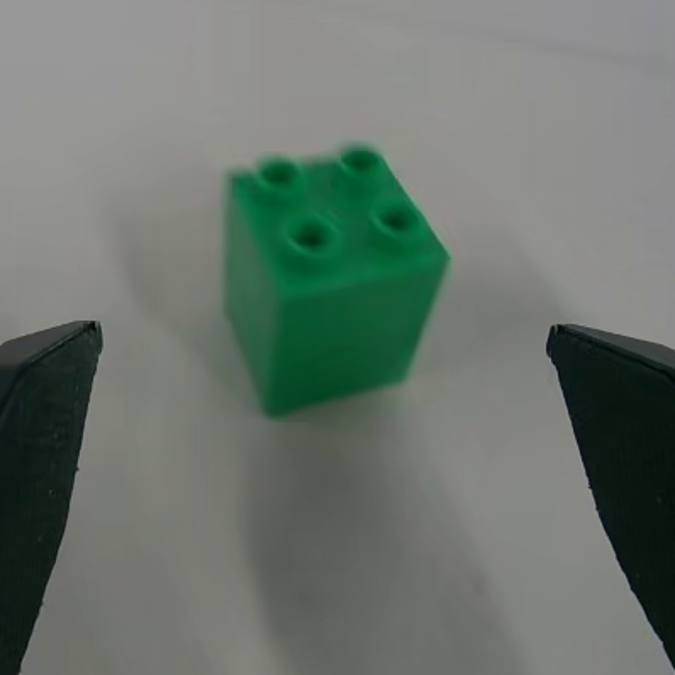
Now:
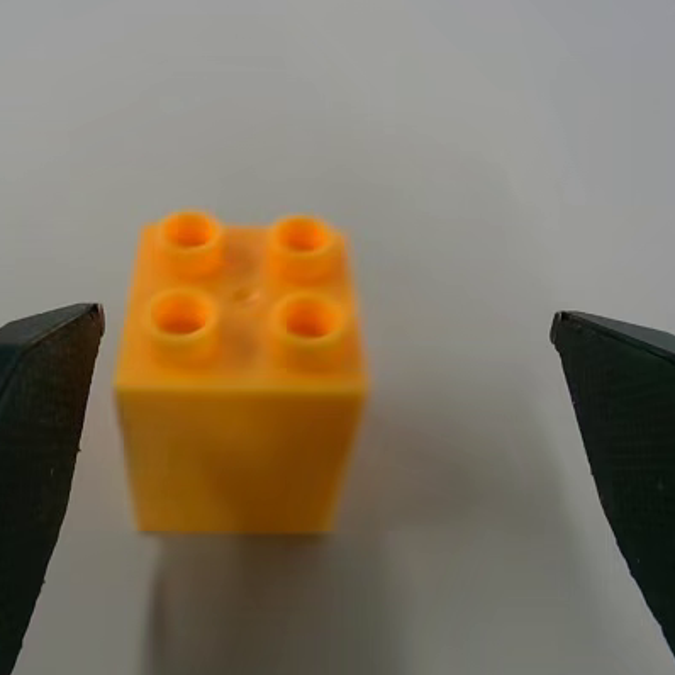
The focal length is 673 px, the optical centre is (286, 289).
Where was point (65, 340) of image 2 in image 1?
on the gripper
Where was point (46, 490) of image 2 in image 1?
on the gripper
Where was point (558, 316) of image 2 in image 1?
on the gripper
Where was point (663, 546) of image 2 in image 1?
on the gripper
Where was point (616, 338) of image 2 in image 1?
on the gripper
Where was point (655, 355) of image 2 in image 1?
on the gripper
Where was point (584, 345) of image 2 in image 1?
on the gripper
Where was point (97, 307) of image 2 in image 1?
on the gripper
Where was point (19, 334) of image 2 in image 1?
on the gripper
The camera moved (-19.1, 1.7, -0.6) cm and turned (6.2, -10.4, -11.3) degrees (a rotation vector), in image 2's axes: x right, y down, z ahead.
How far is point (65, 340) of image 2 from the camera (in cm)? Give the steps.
Match in image 1: it moves with the camera, so can't triangulate
Estimated depth ≈ 8.3 cm
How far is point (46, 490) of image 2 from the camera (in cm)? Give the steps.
Match in image 1: it moves with the camera, so can't triangulate
Estimated depth ≈ 7.7 cm
